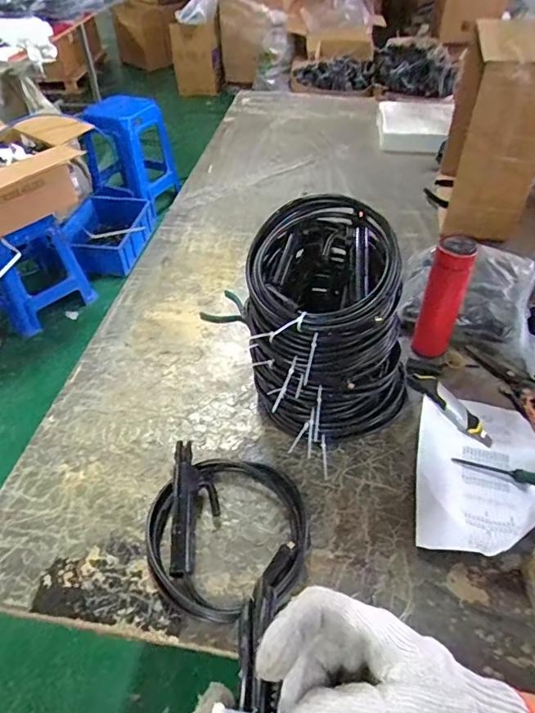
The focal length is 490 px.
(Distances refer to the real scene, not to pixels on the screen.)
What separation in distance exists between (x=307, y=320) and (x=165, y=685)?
1093 millimetres

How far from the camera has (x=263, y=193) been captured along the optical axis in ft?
4.648

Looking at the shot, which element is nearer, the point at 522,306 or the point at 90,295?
the point at 522,306

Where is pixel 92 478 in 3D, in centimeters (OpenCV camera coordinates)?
(-27.1, 19.0, 76.2)

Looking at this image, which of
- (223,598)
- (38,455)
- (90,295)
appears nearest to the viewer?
(223,598)

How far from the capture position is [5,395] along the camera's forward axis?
1942 mm

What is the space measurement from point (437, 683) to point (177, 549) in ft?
1.458

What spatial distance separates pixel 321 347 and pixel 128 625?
439 millimetres

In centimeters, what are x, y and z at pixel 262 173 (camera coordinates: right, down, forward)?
(-1.6, -55.4, 148.6)

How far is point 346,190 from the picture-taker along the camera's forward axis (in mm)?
1462

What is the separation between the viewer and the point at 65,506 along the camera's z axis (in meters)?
0.730

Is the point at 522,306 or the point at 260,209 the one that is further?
the point at 260,209

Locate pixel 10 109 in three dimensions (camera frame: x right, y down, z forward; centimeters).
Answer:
(-125.6, -120.4, 239.6)

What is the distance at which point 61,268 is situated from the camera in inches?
85.17

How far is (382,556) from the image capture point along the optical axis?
0.677 metres

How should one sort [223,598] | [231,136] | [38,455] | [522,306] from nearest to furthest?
[223,598] → [38,455] → [522,306] → [231,136]

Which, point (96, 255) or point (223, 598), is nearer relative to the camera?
point (223, 598)

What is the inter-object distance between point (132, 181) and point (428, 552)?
2483 mm

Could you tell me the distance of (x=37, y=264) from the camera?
208.5cm

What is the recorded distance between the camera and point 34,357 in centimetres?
215.8

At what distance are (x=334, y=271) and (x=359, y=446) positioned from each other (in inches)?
11.24

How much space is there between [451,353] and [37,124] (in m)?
1.948

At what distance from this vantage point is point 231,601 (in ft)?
2.081
